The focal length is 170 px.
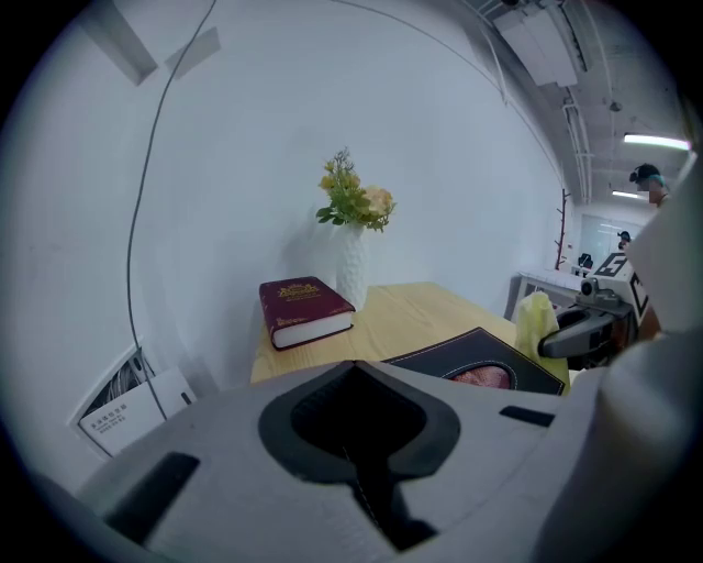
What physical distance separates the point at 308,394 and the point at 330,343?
9.16 inches

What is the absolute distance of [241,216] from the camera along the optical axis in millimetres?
378

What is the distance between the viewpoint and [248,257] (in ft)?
1.361

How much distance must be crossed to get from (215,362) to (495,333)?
83.9 cm

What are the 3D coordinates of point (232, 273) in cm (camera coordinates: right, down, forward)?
(-33.5, -2.1, 40.8)

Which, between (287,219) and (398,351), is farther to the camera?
(287,219)

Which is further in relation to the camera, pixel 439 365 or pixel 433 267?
pixel 433 267

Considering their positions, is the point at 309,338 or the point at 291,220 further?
the point at 291,220

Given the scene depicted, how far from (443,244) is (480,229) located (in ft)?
0.928

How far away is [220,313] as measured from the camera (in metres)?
0.420

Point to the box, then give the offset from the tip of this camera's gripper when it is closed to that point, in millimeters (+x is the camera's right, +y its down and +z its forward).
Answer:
(483, 357), offset (121, 22, 18)

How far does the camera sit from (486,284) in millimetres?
809

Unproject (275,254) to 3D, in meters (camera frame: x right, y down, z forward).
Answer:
(-0.215, -0.073, 0.439)

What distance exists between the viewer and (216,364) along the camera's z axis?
1.467 ft

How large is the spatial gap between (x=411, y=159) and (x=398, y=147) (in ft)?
0.206

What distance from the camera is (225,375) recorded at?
467mm

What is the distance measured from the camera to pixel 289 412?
0.048 meters

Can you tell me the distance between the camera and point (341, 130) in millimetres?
392
